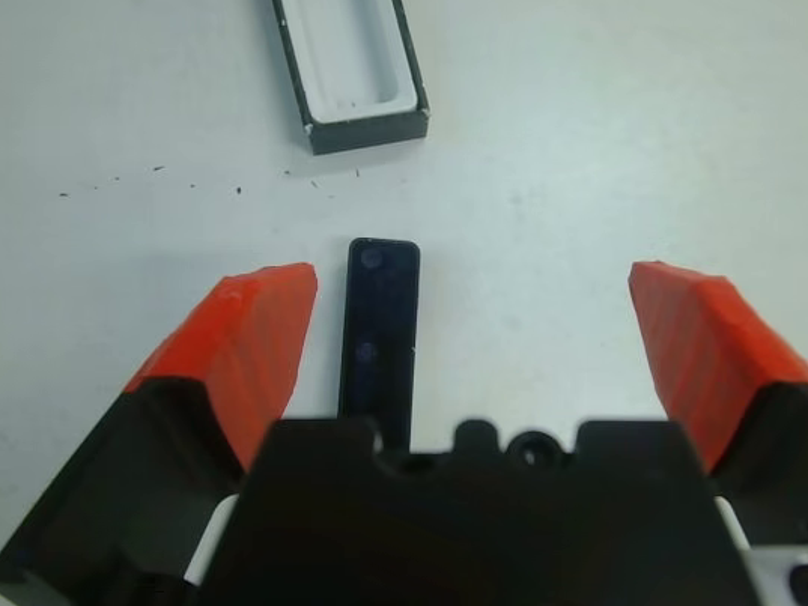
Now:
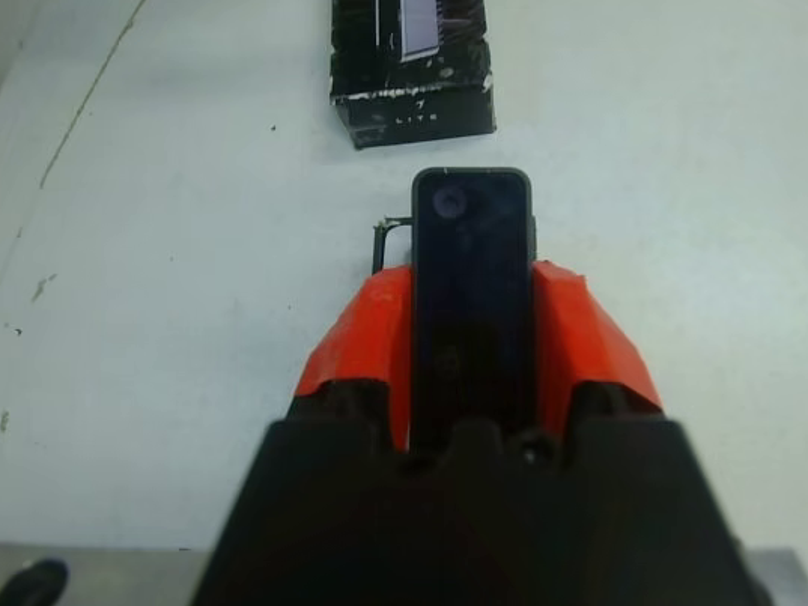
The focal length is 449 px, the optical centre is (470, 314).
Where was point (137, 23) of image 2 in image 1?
out of view
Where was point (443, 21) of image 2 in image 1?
out of view
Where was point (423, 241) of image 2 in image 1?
moved
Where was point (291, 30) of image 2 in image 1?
out of view
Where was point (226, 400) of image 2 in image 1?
[155, 63]
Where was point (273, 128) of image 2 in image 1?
out of view
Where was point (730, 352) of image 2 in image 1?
out of view
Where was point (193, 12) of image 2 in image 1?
out of view
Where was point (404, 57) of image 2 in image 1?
out of view
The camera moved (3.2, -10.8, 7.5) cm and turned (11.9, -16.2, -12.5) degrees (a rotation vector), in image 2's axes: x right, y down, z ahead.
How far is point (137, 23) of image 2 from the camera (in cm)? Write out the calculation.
In image 1: out of view, so can't triangulate
Depth ≈ 20.4 cm
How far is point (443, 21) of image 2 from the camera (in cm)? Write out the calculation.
In image 1: out of view, so can't triangulate
Depth ≈ 15.1 cm
